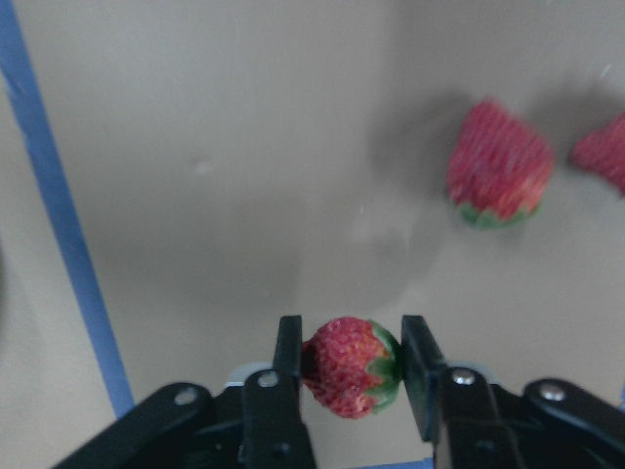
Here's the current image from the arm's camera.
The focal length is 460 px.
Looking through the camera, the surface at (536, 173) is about 13.7 centimeters away.
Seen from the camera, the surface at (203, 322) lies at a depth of 18.1 centimeters.
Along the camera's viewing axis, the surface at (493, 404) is 10.1 centimeters out.
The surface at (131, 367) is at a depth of 18.7 centimeters.
